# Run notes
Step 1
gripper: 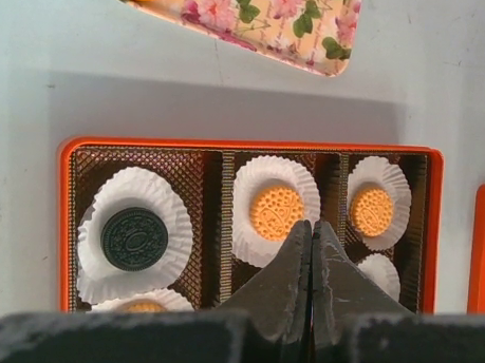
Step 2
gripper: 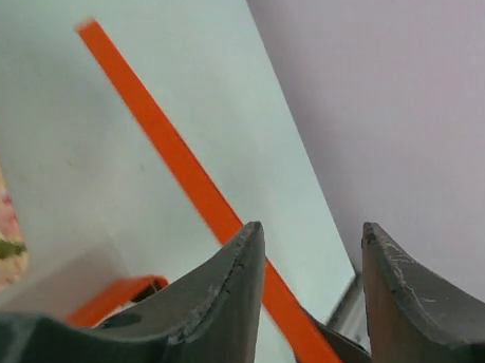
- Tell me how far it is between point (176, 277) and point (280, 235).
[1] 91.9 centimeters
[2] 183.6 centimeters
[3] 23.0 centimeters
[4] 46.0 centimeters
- 3
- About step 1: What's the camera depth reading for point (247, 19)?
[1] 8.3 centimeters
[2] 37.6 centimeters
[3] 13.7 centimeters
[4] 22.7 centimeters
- 2
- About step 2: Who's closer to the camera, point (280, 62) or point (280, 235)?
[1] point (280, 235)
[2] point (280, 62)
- 1
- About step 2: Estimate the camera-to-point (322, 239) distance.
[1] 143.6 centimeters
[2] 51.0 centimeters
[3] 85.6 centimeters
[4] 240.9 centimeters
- 3
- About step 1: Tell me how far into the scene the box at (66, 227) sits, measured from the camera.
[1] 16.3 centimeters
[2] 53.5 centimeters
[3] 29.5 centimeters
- 3
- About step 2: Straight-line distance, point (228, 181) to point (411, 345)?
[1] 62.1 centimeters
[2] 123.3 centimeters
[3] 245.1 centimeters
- 1
